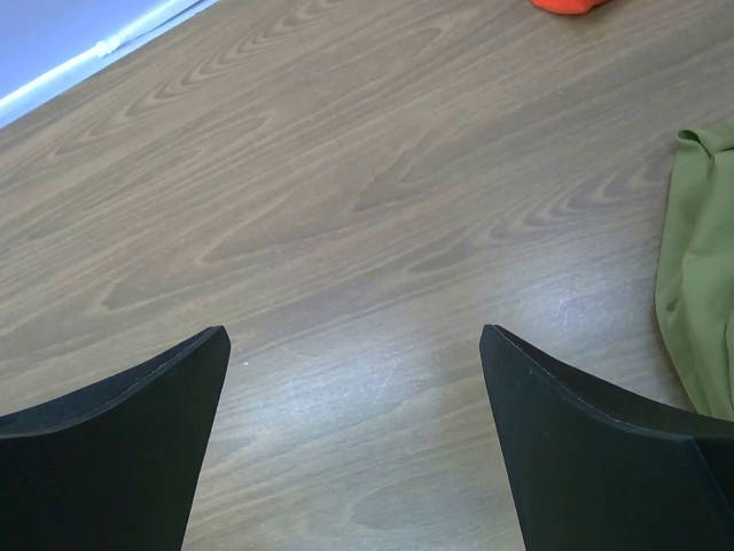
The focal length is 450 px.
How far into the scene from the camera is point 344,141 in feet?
1.119

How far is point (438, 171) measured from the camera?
1.028ft

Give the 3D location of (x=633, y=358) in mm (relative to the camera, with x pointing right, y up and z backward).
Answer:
(152, -46, -257)

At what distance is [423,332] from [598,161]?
154 millimetres

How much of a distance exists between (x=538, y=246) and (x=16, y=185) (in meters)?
0.504

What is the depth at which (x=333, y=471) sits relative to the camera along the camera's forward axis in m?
0.301

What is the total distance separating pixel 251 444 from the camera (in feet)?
1.062

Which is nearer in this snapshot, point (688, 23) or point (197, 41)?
point (688, 23)

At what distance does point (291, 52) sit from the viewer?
0.371m

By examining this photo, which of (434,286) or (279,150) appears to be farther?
(279,150)

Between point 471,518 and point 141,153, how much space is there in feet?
1.304

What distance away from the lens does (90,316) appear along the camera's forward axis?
39.3 cm

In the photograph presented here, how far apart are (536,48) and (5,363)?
0.526m

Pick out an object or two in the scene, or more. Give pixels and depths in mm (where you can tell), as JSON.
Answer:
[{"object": "orange cloth", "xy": [570, 4]}, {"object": "olive cloth", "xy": [700, 264], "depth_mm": 214}]

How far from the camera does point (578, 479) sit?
80 mm

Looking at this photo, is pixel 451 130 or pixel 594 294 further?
pixel 451 130

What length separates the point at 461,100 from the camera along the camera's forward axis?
317mm

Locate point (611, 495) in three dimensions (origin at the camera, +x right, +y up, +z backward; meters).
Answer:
(0.038, -0.034, -0.069)
